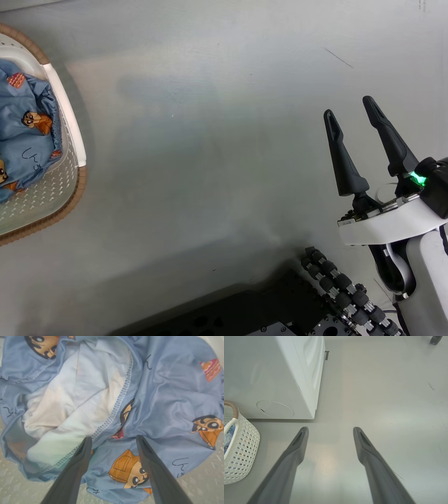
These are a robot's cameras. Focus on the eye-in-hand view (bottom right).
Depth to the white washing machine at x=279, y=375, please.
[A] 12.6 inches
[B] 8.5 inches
[B] 8.5 inches
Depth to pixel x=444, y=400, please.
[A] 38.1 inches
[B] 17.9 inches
[B] 17.9 inches
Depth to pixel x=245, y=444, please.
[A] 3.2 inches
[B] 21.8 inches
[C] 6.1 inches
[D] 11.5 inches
[D] 11.5 inches
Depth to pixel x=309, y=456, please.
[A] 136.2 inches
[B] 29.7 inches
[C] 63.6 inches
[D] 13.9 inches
[D] 13.9 inches
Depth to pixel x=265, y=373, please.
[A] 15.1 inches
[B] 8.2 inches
[B] 8.2 inches
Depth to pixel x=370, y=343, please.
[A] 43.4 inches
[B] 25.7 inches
[B] 25.7 inches
